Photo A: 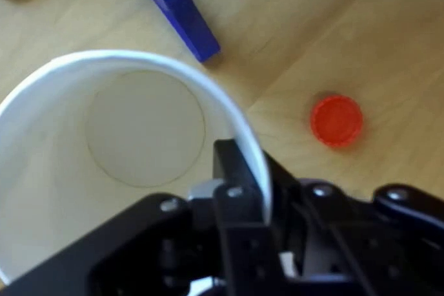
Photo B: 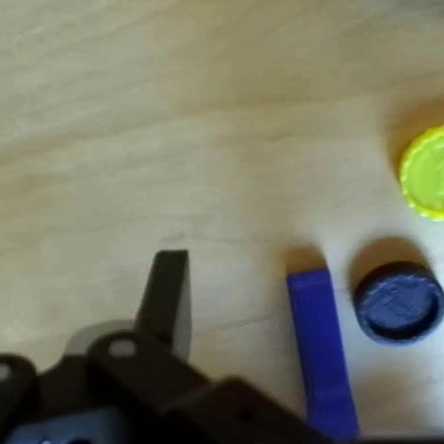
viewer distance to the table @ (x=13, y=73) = 21.1cm.
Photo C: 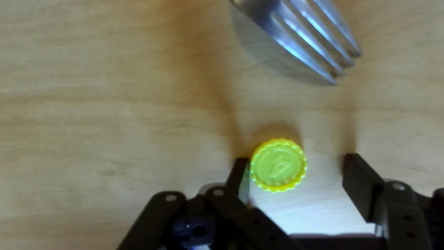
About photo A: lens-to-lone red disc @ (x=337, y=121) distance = 29.7cm.
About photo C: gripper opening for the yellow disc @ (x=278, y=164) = 3.1cm.
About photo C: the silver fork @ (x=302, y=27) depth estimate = 12.4cm.
